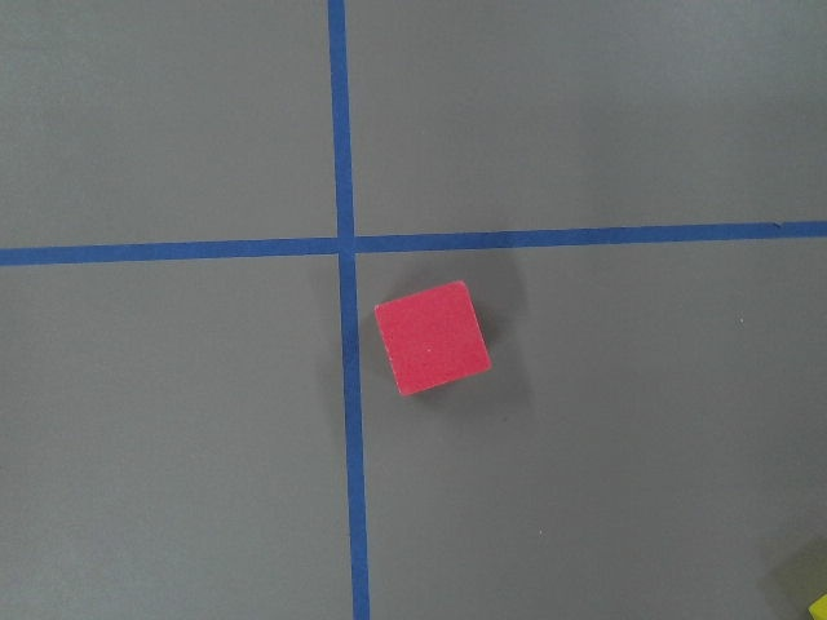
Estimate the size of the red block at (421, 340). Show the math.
Real span: about 4.9 cm
Opposite edges: (386, 352), (478, 323)
Span in pixels = sqrt((478 - 386)^2 + (352 - 323)^2) = 96 px
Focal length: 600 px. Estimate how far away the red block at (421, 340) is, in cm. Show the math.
Depth = focal length * real span / span in pixels = 600 * 4.9 / 96 = 30.6 cm
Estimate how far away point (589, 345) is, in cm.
36.3
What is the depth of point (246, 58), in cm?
35.0
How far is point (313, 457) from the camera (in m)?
0.355
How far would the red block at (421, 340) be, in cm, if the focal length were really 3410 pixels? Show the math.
Depth = focal length * real span / span in pixels = 3410 * 4.9 / 96 = 174.1 cm
